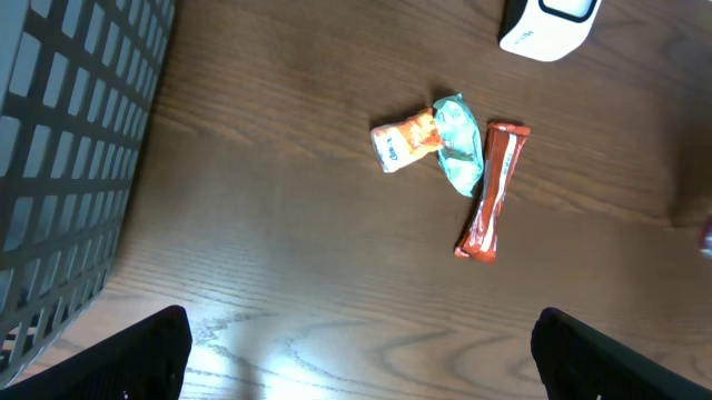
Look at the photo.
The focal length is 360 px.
What's the spatial distance between the orange packet near (507, 135) and the teal packet near (461, 151)?
(A) 1.9 in
(B) 3.2 in
(C) 5.3 in
=> B
Would the teal packet near (461, 151) go between two walls 2.7 in apart?
(A) Yes
(B) No
=> A
which of the teal packet near (461, 151) and the dark grid near (72, 129) does the camera see from farther away
(A) the teal packet
(B) the dark grid
=> A
